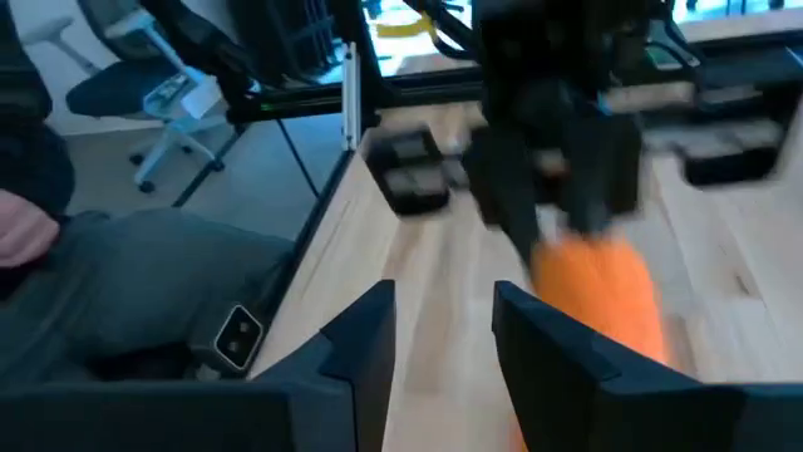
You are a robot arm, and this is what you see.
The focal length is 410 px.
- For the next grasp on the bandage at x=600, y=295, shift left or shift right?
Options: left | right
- right
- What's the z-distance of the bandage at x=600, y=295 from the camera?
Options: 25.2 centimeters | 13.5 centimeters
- 13.5 centimeters
